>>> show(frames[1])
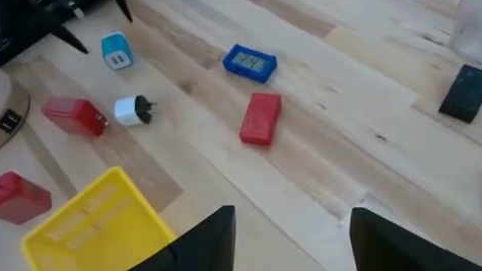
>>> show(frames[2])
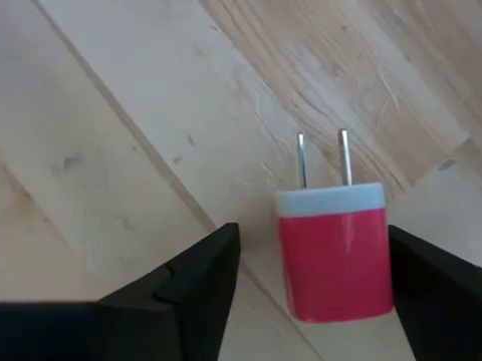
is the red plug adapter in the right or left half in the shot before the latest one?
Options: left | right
left
